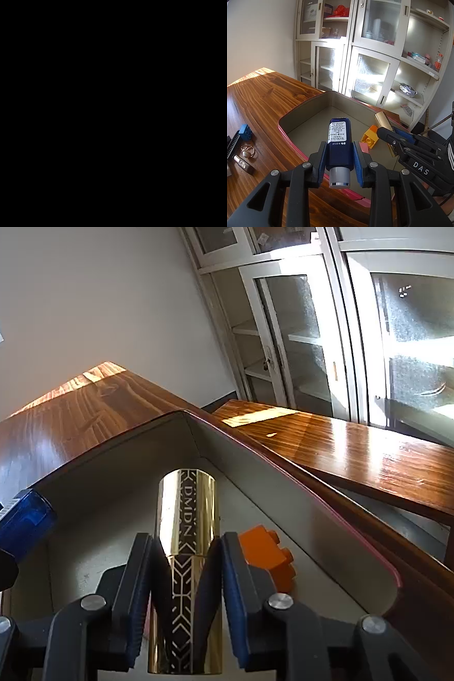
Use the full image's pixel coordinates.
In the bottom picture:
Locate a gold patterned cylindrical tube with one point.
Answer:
(189, 573)

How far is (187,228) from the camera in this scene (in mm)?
1204

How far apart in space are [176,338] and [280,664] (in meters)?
1.559

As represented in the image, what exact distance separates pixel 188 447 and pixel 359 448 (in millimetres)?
583

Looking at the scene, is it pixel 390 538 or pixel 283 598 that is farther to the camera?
pixel 390 538

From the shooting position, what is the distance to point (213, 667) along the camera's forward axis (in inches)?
3.36

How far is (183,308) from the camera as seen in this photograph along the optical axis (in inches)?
56.19

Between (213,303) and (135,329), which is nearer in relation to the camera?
(135,329)

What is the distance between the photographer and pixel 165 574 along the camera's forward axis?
10.1cm

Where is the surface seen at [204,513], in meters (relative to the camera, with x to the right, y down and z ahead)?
(-0.008, 0.023, 0.118)

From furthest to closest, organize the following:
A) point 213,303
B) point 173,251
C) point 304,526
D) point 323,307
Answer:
1. point 213,303
2. point 173,251
3. point 323,307
4. point 304,526

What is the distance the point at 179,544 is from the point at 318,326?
1.076 m

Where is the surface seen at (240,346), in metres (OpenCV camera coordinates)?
(0.081, -0.572, 1.623)

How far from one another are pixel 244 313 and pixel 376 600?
5.426 feet

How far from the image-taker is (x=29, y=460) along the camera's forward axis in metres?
0.438

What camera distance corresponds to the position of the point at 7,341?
1.064 meters

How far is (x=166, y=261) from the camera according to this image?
1.290m

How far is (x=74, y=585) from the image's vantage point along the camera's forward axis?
211mm
